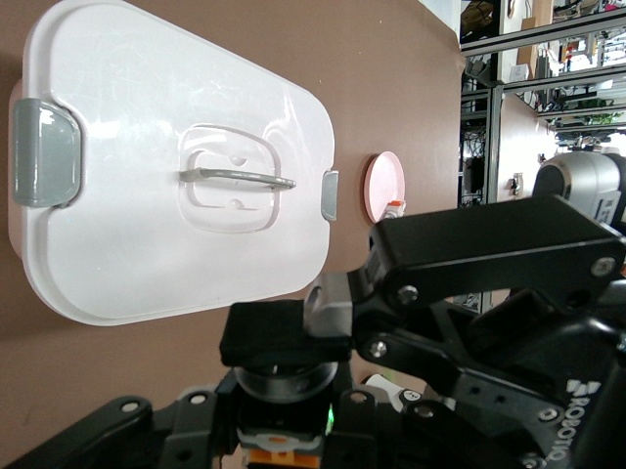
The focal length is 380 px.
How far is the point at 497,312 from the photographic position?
13.2 cm

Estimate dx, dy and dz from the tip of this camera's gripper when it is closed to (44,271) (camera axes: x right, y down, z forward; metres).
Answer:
(-0.163, -0.041, 0.076)

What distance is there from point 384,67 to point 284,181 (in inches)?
24.23

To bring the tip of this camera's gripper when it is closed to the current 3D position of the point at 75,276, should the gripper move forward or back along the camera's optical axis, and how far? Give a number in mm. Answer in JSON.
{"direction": "forward", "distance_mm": 89}

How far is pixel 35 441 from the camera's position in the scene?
0.378 m

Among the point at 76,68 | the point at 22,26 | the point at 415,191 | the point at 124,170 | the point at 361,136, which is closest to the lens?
the point at 76,68

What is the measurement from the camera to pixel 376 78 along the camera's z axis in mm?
852

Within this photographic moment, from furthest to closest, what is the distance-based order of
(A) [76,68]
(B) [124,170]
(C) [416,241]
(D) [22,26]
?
(D) [22,26]
(B) [124,170]
(A) [76,68]
(C) [416,241]

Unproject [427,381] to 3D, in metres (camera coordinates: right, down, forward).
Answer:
(0.035, 0.045, 0.118)

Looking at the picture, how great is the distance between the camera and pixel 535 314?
12.0 cm

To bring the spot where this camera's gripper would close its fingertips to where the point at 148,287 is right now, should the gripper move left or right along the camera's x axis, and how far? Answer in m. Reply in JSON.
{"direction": "left", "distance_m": 0.122}

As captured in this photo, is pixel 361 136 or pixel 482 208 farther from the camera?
pixel 361 136

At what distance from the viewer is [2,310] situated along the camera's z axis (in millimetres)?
347

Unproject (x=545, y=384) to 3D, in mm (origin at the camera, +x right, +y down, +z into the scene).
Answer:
(72, 46, 119)

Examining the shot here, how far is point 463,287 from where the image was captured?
0.337 ft

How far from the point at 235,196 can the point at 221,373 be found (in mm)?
318

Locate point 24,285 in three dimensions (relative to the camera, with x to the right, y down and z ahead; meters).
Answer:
(-0.278, 0.045, 0.359)

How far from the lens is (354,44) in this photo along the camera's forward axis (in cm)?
77.1

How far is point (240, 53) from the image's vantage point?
0.539 meters

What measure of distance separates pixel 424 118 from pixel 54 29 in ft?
3.299

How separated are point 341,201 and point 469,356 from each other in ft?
2.205

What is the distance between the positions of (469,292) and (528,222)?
0.028 meters

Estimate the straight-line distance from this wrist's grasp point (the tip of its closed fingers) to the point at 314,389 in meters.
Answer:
0.053

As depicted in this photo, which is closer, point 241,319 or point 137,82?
point 241,319

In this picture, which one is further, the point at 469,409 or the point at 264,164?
the point at 264,164

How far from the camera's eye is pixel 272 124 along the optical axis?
394 mm

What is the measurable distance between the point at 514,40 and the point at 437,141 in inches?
16.71
